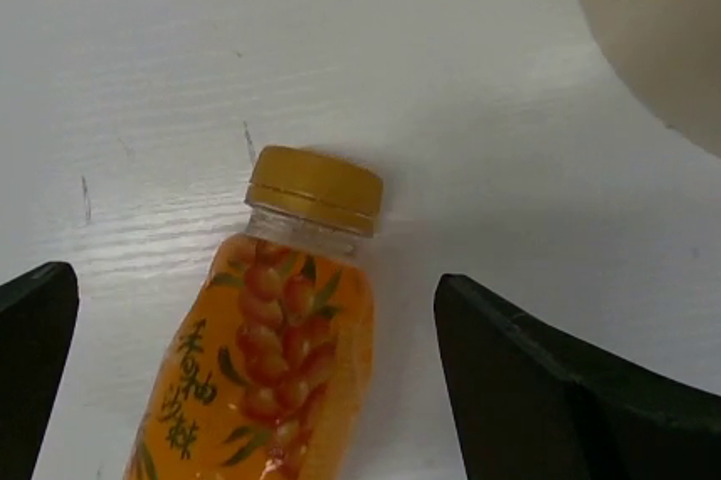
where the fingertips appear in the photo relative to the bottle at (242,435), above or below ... above
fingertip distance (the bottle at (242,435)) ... 0.05 m
